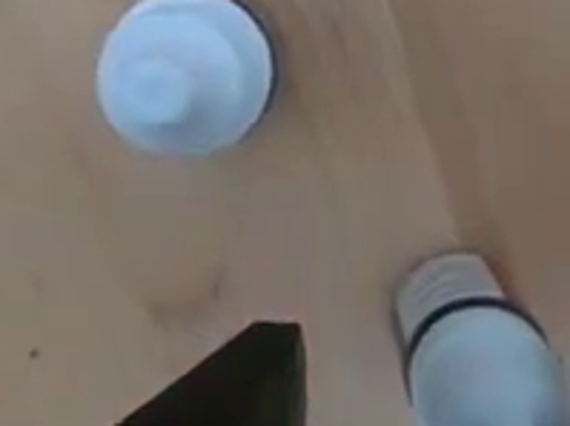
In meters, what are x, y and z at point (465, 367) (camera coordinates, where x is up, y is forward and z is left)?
(-0.016, 0.097, -0.019)

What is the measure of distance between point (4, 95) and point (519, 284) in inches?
3.02

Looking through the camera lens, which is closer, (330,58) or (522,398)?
(522,398)

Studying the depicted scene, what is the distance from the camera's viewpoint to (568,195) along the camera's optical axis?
128mm

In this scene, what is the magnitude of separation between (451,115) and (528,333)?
1.47 inches

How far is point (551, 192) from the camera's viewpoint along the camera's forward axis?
0.128 m

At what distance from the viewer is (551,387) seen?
0.313ft

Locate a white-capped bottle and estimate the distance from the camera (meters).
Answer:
(479,384), 0.095 meters

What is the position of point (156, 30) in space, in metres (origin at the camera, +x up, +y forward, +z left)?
(0.018, 0.090, 0.012)

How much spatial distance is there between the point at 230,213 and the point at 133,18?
0.142ft

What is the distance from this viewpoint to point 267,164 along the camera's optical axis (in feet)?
0.425

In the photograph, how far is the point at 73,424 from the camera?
14.0 centimetres

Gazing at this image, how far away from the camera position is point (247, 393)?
8.1 cm

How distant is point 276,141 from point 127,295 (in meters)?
0.031

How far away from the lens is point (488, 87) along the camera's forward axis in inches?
4.94

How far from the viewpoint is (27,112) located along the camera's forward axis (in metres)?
0.130
